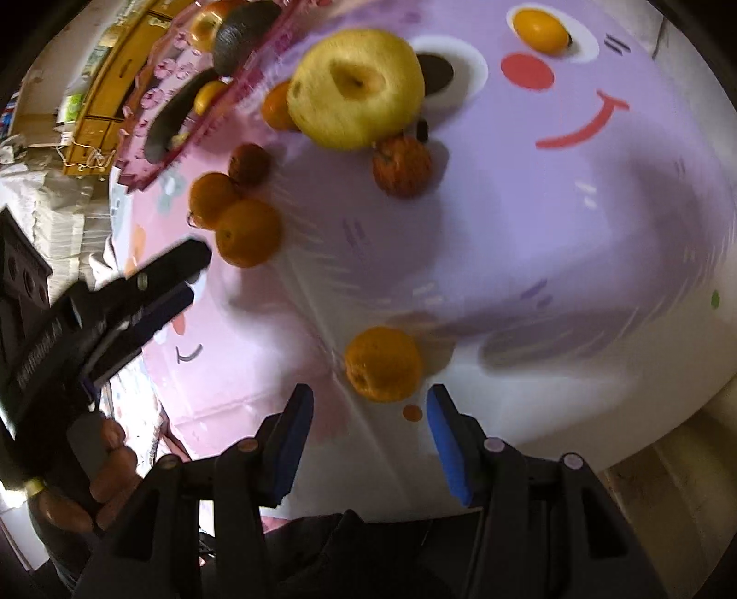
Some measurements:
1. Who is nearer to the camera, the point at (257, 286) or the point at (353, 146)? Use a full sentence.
The nearer to the camera, of the point at (257, 286) and the point at (353, 146), is the point at (353, 146).
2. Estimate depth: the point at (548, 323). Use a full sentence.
The z-distance from the camera to the point at (548, 323) is 127 mm.
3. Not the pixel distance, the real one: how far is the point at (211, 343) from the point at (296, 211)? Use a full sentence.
The straight-line distance between the point at (211, 343) and the point at (296, 211) is 148 mm.
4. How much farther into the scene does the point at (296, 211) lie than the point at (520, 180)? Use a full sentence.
The depth of the point at (296, 211) exceeds that of the point at (520, 180) by 52 mm.
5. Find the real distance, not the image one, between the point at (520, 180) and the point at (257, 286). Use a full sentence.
A straight line from the point at (520, 180) to the point at (257, 286) would be 184 mm long.
